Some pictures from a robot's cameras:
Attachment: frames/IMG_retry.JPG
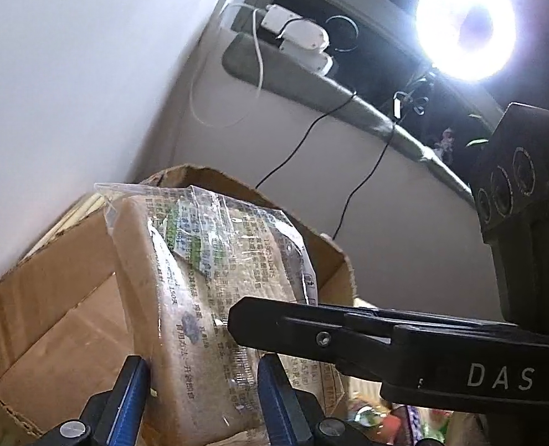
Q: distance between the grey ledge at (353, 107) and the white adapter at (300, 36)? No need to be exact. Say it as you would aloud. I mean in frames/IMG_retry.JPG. Six inches.
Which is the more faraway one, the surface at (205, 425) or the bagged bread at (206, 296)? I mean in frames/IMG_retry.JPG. The bagged bread at (206, 296).
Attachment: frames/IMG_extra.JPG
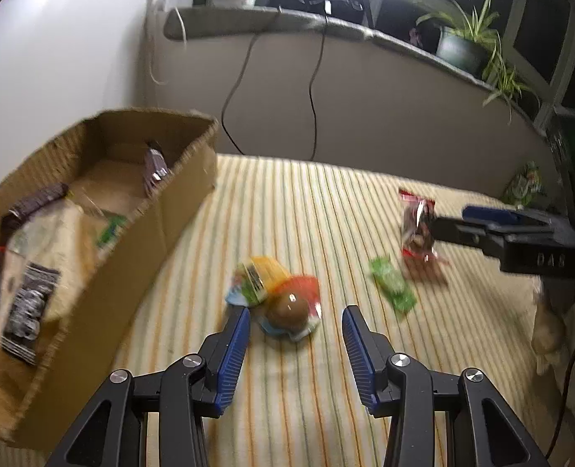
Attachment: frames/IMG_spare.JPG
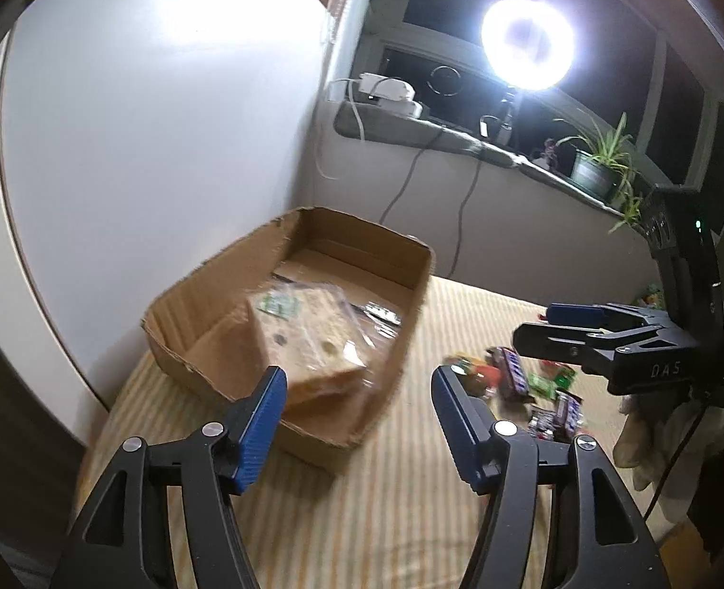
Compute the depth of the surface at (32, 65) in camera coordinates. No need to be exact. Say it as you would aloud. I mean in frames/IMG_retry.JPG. Five inches.
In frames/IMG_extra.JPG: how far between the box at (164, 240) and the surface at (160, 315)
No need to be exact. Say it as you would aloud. Two inches.
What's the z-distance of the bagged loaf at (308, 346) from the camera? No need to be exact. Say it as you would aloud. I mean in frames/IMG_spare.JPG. Eight inches.
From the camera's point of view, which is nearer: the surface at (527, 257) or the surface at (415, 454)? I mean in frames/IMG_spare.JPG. The surface at (415, 454).
